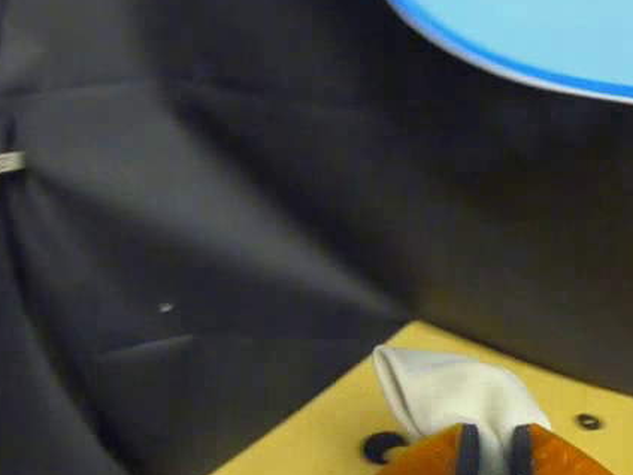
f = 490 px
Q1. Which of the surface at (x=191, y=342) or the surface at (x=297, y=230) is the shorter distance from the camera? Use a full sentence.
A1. From the camera's viewpoint, the closer of the surface at (x=191, y=342) and the surface at (x=297, y=230) is the surface at (x=297, y=230).

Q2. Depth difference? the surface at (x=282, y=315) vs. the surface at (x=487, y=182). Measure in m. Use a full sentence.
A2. The depth gap between the surface at (x=487, y=182) and the farther surface at (x=282, y=315) is 0.259 m.

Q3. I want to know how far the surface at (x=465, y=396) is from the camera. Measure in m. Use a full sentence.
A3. The range from the camera to the surface at (x=465, y=396) is 0.148 m.

